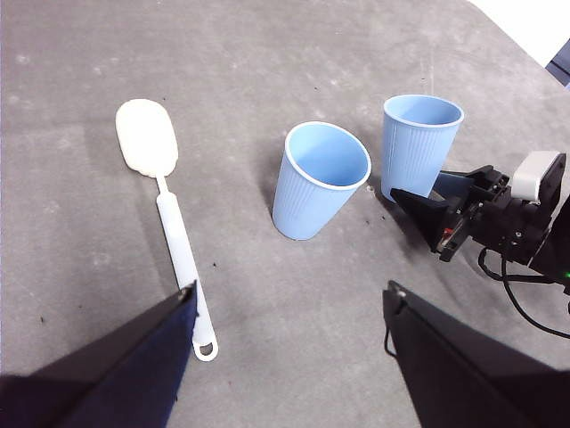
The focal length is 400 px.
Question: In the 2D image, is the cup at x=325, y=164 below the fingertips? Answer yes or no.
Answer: no

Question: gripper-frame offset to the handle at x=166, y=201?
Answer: 0.124 m left, 0.056 m down, 0.274 m forward

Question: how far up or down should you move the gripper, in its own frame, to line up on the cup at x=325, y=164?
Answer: 0.031 m down

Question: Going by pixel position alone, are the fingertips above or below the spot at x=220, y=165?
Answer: below

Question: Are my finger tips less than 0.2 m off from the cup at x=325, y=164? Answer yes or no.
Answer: no

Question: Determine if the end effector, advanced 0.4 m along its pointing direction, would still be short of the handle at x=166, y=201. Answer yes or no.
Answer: no

